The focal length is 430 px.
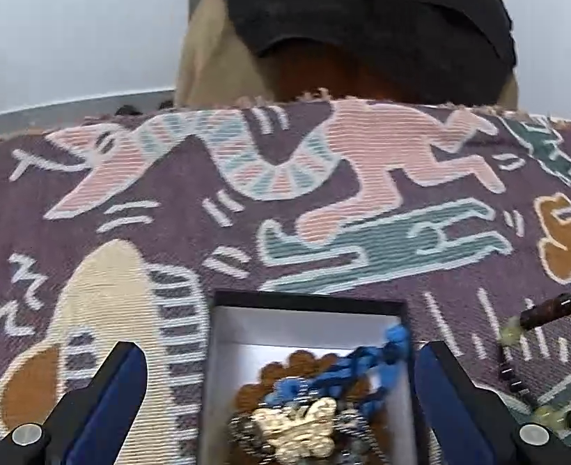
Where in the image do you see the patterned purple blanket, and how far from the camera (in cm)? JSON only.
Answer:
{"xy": [149, 194], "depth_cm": 33.6}

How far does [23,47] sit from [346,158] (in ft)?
4.98

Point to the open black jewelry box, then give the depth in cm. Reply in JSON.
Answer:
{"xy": [308, 305], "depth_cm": 22.3}

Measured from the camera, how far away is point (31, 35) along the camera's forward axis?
1271 mm

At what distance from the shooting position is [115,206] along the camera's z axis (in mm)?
322

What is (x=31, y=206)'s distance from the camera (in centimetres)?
30.8

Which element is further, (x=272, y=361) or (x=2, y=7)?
(x=2, y=7)

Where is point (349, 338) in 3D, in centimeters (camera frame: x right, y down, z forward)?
(3.7, 6.2, 24.4)

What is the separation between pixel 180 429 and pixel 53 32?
159.2 cm

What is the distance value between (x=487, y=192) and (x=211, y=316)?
30.9 centimetres

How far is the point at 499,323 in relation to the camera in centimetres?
28.7

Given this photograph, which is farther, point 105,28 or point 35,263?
point 105,28

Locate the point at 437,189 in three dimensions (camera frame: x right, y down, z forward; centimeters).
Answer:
(14.2, -4.0, 38.2)

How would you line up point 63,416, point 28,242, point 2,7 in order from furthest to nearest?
point 2,7 → point 28,242 → point 63,416

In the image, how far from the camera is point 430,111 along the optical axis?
16.75 inches

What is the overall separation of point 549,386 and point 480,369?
0.203 feet

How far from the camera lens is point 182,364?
24.4 cm

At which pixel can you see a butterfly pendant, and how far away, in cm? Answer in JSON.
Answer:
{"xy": [301, 434], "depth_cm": 18.8}

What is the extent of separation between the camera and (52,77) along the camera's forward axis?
4.693 feet

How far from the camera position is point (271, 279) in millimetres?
293
